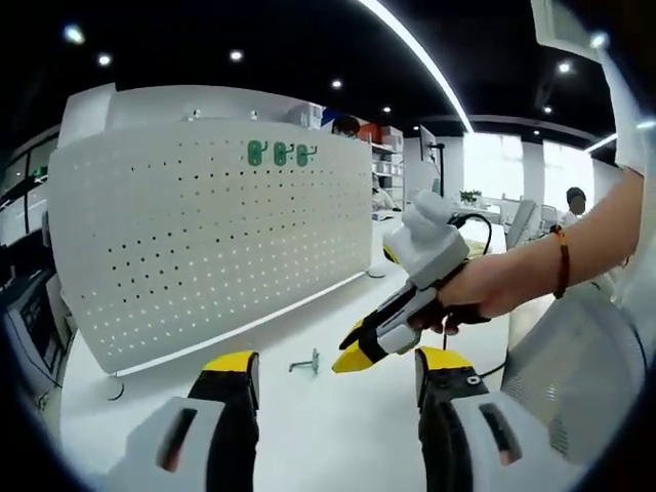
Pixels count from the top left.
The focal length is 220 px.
> Is point (495, 285) at less than 0.4 m from the camera?
1) Yes
2) No
1
> depth from camera for point (441, 134)
1) 2.658 m
2) 4.425 m
2
> Give me the direct distance from point (441, 134) to point (183, 337).
1) 5.970 m
2) 12.791 m
1
> Camera distance of point (295, 263)?
1) 0.438 m
2) 0.995 m
3) 0.660 m
1
> How far away does point (392, 229) sit from the point where this was shot?
1) 0.249 m
2) 0.424 m
3) 0.721 m
4) 1.228 m
4
> What is the depth value of point (423, 228)?
1) 0.082 m
2) 0.355 m
3) 0.040 m
4) 0.171 m
4
> what depth is point (186, 271) at
1) 0.148 m
2) 0.277 m
2
